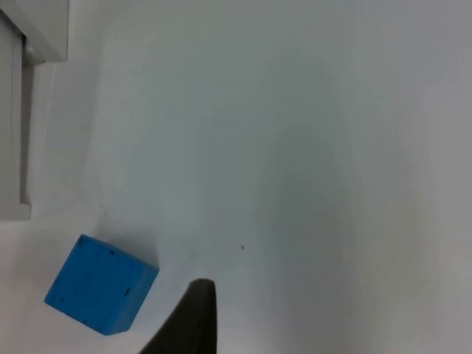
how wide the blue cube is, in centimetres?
~6 cm.
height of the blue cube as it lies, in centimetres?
~5 cm.
